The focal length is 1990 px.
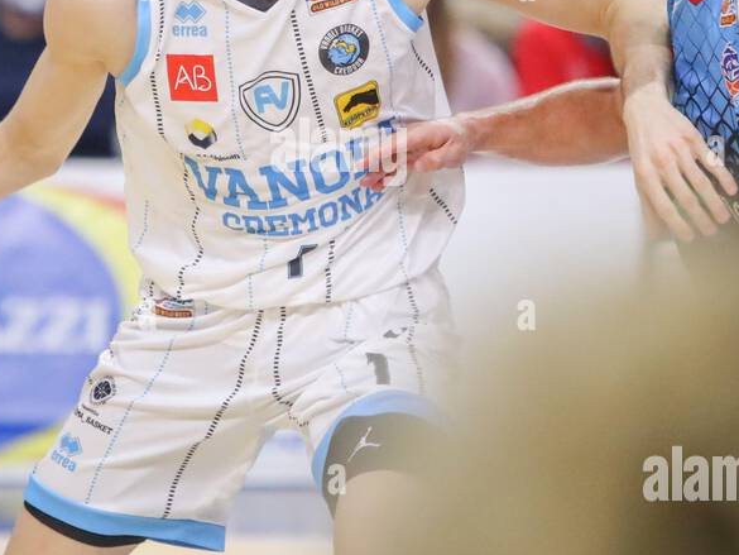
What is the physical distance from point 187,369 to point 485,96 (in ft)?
13.1

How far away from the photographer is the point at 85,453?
419cm

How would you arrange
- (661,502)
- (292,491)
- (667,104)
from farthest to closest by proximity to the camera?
(292,491), (667,104), (661,502)

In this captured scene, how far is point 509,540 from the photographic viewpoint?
3242 millimetres

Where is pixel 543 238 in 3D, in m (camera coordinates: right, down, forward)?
(0.64, -0.14, 7.30)

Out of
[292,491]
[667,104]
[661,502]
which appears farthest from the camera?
[292,491]

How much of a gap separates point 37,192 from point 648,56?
4138 millimetres

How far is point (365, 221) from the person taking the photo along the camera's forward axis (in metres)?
4.26

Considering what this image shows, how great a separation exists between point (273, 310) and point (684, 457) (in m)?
1.32

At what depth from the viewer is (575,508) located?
319 cm

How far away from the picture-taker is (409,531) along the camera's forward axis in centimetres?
367

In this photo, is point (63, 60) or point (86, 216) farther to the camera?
point (86, 216)

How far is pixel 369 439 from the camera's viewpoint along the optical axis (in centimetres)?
390

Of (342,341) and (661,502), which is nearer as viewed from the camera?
(661,502)

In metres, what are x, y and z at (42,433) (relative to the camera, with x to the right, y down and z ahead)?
(-1.27, 0.60, 7.72)

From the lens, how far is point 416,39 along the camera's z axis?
4.35 metres

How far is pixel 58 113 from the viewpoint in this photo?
14.1ft

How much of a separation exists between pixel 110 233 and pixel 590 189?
6.20 ft

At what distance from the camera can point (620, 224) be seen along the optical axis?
7376 millimetres

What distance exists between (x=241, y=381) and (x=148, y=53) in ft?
2.35

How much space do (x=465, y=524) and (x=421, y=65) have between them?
51.4 inches

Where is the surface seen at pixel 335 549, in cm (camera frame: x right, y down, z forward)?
(-7, 52, 383)
